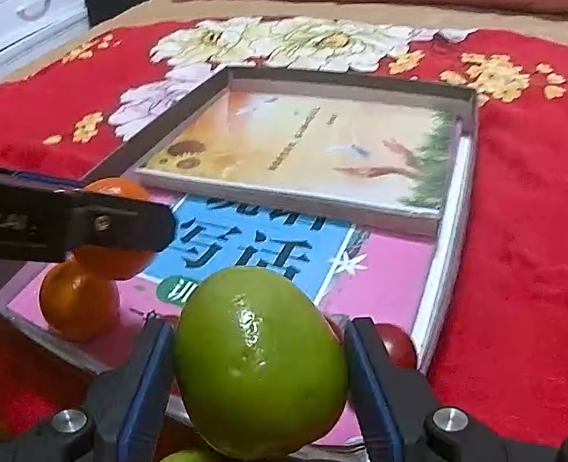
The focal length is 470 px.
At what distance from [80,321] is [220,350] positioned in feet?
0.422

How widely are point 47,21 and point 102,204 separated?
1.550 m

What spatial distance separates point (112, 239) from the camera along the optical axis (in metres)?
0.154

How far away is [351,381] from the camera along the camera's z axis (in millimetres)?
107

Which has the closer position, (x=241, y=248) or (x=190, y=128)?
(x=241, y=248)

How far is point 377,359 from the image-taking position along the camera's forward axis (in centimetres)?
9.8

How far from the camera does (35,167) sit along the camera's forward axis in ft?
1.176

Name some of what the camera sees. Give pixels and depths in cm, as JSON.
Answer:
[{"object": "green fruit", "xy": [258, 366], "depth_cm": 10.0}]

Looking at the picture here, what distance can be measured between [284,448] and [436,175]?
222mm

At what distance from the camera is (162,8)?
2.676 feet

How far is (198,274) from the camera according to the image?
0.249m

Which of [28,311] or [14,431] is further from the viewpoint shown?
[28,311]

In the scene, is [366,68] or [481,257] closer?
[481,257]

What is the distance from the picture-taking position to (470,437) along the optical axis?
72mm

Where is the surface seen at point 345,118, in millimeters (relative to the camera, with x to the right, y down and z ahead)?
(47, -86, 351)

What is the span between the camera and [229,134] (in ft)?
1.152

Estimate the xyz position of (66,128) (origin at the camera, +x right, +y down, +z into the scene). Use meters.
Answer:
(-0.206, -0.096, 0.403)

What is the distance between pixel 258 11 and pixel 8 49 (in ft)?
3.315
